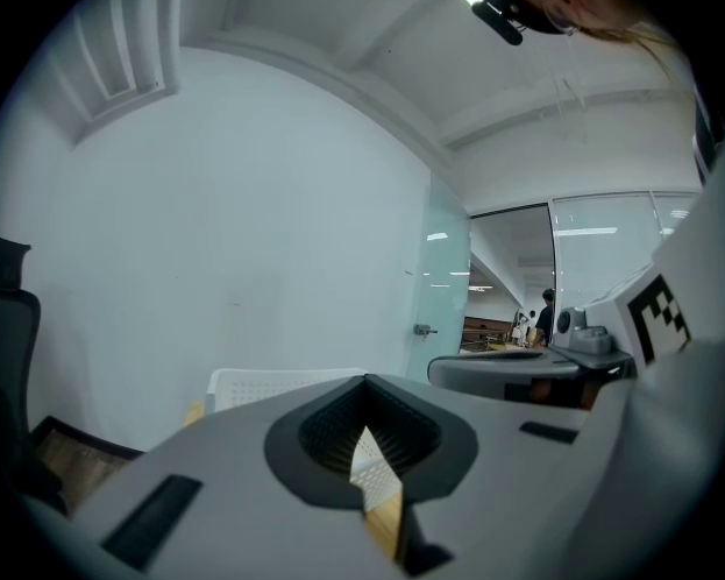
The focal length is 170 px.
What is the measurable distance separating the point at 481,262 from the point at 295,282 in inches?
123.54

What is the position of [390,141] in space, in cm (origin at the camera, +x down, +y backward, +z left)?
(-120.7, -116.1, -22.4)

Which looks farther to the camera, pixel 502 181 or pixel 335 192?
pixel 502 181

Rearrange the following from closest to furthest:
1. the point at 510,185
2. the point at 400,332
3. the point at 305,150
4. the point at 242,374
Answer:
the point at 242,374, the point at 305,150, the point at 400,332, the point at 510,185

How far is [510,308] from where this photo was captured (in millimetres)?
3920

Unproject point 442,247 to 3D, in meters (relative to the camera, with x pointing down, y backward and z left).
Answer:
(-0.392, -1.506, -0.739)

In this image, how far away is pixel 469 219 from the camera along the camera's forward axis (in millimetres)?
1833

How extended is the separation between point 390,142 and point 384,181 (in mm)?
415

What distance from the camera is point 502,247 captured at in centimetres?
310.6

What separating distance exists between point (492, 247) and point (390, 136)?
306.0cm

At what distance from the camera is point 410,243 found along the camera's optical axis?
4.322ft

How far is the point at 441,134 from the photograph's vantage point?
174.8 centimetres

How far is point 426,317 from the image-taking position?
4.625ft

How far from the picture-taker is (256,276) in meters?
0.73

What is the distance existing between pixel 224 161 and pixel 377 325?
1.26m

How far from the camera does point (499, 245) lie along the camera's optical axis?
9.974 ft

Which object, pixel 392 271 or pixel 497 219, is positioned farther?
pixel 497 219

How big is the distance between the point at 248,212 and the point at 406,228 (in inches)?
41.80

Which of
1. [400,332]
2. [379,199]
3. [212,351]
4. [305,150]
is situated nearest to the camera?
[212,351]

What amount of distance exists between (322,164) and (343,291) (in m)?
0.75

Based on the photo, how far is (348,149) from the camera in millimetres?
950

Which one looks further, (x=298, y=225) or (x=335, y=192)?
(x=335, y=192)

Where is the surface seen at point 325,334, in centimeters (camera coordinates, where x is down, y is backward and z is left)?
(24.7, -94.0, 20.5)
